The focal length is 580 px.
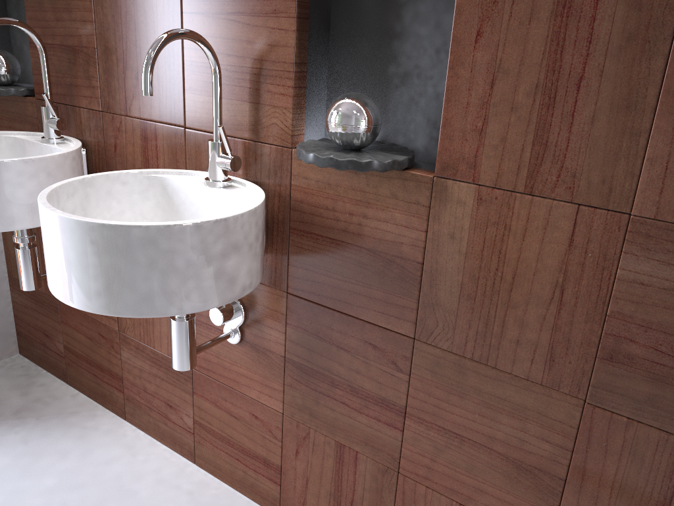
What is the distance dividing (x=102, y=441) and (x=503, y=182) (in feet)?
4.67

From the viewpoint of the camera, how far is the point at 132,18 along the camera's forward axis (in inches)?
53.2

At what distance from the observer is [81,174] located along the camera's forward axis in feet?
4.98

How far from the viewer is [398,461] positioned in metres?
1.22

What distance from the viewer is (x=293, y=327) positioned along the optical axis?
4.26ft

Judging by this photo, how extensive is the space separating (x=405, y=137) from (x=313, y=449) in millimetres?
743

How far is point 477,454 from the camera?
1.10m

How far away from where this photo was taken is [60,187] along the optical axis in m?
1.14

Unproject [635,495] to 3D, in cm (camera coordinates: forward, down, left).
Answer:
(94, 39, -48)

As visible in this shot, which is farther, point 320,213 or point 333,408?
point 333,408

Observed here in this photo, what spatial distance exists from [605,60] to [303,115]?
0.58m

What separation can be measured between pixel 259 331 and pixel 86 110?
29.9 inches

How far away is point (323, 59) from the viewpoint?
3.93 ft

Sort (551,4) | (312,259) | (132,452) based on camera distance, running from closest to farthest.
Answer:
(551,4), (312,259), (132,452)

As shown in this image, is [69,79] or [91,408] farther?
[91,408]

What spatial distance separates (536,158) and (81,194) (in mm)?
887

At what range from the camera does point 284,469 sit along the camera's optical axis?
1.44 m

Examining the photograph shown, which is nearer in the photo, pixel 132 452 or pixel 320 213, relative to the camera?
pixel 320 213

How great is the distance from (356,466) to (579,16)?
3.23 ft

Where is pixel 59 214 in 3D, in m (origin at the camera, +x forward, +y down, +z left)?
(0.96, -0.06, 0.46)

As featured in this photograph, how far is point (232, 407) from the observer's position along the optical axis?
1.50m

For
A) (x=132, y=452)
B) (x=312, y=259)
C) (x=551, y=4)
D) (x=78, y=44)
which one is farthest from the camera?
(x=132, y=452)

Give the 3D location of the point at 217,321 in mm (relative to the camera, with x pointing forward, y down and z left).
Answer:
(1356, 160, 277)
